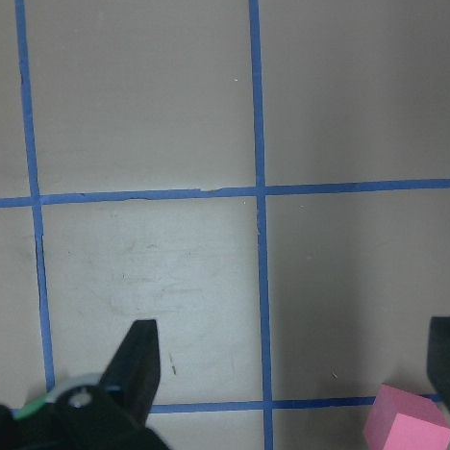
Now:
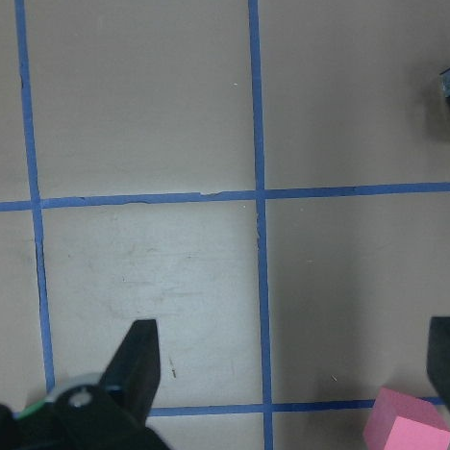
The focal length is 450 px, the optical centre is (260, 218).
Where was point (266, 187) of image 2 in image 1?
[267, 184]
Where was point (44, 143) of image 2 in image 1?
[44, 139]
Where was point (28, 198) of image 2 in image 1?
[28, 194]
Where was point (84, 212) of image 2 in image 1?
[84, 208]
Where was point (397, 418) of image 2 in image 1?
[398, 415]
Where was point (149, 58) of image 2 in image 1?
[149, 54]
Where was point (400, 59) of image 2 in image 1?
[401, 55]
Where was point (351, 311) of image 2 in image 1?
[351, 308]
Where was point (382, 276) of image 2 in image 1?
[382, 273]
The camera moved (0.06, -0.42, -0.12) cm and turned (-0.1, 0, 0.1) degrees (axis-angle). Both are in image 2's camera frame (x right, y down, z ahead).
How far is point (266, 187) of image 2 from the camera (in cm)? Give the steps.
Match in image 1: (267, 184)
Lens distortion: small
With the camera's turn undone = (267, 184) rotated by (0.1, 0, -0.1) degrees = (267, 183)
Disparity in y = 183 − 187 = -4 px, too small to triangulate
Depth ≈ 47.3 cm
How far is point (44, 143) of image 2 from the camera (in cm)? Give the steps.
Match in image 1: (44, 139)
Lens distortion: small
With the camera's turn undone = (44, 139) rotated by (0.1, 0, -0.1) degrees = (44, 139)
Disparity in y = 139 − 143 = -4 px, too small to triangulate
Depth ≈ 46.8 cm
